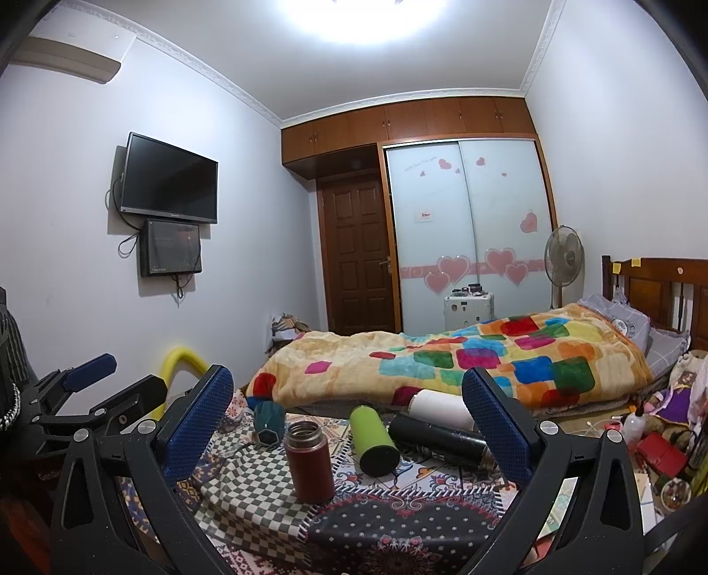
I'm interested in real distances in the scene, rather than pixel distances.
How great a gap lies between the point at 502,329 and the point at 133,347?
5.801 feet

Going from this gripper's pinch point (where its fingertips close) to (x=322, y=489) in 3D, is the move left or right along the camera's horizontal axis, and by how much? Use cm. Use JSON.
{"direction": "left", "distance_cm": 3.5}

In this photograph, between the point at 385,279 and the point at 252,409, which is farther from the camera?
the point at 385,279

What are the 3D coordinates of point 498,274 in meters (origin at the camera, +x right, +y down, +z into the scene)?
(1.297, -0.165, 2.077)

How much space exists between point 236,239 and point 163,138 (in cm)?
93.7

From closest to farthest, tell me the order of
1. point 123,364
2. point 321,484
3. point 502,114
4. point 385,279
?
1. point 321,484
2. point 123,364
3. point 502,114
4. point 385,279

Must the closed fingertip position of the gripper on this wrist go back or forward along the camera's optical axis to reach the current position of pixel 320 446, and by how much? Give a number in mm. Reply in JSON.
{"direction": "forward", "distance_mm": 183}

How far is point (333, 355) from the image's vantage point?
1.02 metres

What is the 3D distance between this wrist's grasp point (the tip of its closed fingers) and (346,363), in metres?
0.81

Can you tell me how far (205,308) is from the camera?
61.09 inches

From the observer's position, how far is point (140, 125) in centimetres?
97.0

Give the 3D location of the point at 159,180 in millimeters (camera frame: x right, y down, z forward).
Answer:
(-991, -597, 1102)

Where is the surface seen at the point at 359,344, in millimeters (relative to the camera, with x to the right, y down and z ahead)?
(56, 222, 1167)

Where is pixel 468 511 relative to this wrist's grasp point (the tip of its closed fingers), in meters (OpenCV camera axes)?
(0.162, 0.256, 0.122)

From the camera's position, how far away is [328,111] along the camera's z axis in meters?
2.31

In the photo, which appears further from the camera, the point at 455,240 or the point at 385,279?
the point at 385,279

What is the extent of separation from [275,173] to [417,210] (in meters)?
1.40

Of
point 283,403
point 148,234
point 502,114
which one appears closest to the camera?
point 283,403

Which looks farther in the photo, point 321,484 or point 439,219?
point 439,219

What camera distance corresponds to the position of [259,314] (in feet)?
6.93

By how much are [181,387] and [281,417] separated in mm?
1142

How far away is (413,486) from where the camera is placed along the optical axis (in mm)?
329

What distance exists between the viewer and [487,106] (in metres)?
1.87

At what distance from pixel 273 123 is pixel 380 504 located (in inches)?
118.79

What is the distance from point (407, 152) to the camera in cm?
222.6

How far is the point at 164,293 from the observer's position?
1251 millimetres

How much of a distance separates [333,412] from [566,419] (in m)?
0.76
